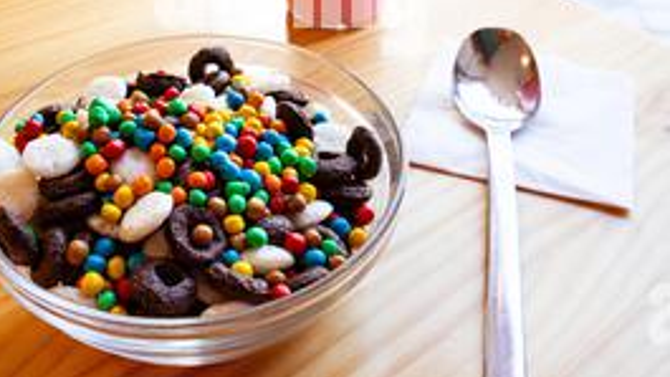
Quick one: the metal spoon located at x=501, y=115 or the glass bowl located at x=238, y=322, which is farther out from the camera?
metal spoon
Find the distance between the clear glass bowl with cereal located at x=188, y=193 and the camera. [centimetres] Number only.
46.9
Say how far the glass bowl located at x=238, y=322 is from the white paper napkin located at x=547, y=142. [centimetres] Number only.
19.2
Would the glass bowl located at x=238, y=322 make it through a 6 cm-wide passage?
nope
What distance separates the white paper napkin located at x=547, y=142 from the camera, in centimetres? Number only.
55.3
